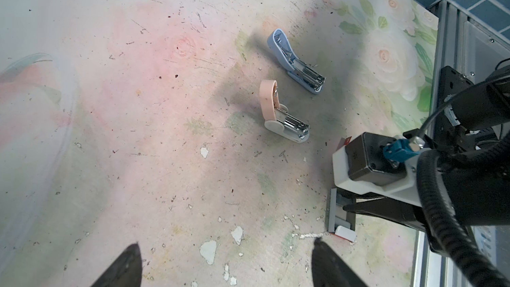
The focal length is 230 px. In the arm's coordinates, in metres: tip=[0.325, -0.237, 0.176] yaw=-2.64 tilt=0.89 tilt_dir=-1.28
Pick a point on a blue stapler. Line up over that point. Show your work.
Blue stapler: pixel (298, 70)
Going straight down, the gripper lands at: (185, 235)
Error right in the image ≈ 0.153 m
Error up in the image ≈ 0.201 m
Image right, in the arm's axes = (cos(yaw), sin(yaw)) = (cos(-2.64), sin(-2.64)) = (-0.877, -0.481)
Image up, in the arm's axes = (-sin(yaw), cos(yaw)) = (0.481, -0.877)
Move = error right × image right + error up × image up = 0.153 × (-0.877, -0.481) + 0.201 × (0.481, -0.877) = (-0.037, -0.250) m
New position = tip + move = (0.325, -0.237) + (-0.037, -0.250) = (0.288, -0.487) m
Distance to move = √((-0.037)² + (-0.250)²) = 0.253 m
Lined up before moving (within 0.02 m)? 0.253 ≥ 0.02, so no
